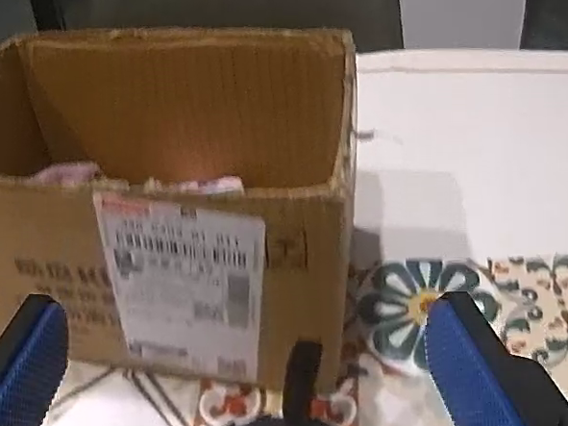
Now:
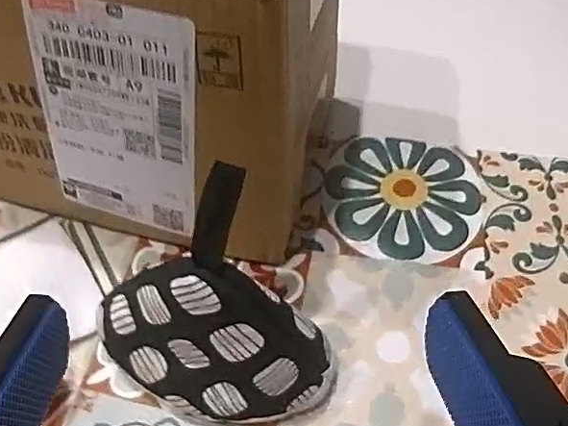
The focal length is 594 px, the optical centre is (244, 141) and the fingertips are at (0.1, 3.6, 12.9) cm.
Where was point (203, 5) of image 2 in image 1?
[273, 208]
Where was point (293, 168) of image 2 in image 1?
[342, 315]
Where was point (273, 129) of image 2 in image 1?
[333, 296]
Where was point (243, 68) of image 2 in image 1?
[308, 253]
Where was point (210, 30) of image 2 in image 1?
[279, 226]
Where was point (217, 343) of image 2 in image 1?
out of view
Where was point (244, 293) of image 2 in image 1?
out of view
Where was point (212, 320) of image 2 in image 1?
out of view
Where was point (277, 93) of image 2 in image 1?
[336, 268]
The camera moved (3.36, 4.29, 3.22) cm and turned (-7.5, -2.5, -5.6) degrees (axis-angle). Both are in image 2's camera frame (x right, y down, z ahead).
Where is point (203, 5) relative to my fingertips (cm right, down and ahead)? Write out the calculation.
Match in image 1: (273, 208)
Lens distortion: small
Without the rotation = (273, 208) rotated by (7.5, 2.5, 5.6) degrees = (296, 134)
Disparity in y = 134 − 5 = 129 px
Pixels from centre = 134 − 141 = -7 px
Depth = (focal length × move down − pixels from centre × move ahead) ÷ disparity = (594 × 4.29 − (-7) × 3.22) ÷ 129 = (2548.26 − (-22.54)) ÷ 129 = 2570.8 ÷ 129 = 19.9 cm
Right of the camera = (x − centre x) × depth ÷ focal length = (203 − 244) × 19.9 ÷ 594 = -1.4 cm
Down from the camera = (y − centre y) × depth ÷ focal length = (5 − 141) × 19.9 ÷ 594 = -4.6 cm
Offset = (right, down, depth) − fingertips = (-1.4, -4.6, 19.9) − (0.1, 3.6, 12.9) = (-1.5, -8.2, 7.0) cm
Between the fingers? no
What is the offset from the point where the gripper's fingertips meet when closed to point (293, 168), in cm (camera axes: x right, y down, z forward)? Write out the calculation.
Match in image 1: (342, 315)
Lens distortion: too large to triangulate
Estimated depth ≈ 25.8 cm
Right of the camera = (x − centre x) × depth ÷ focal length = (293 − 244) × 25.8 ÷ 594 = 2.1 cm
Down from the camera = (y − centre y) × depth ÷ focal length = (168 − 141) × 25.8 ÷ 594 = 1.2 cm
Offset = (right, down, depth) − fingertips = (2.1, 1.2, 25.8) − (0.1, 3.6, 12.9) = (2.0, -2.4, 12.9) cm
Between the fingers? no
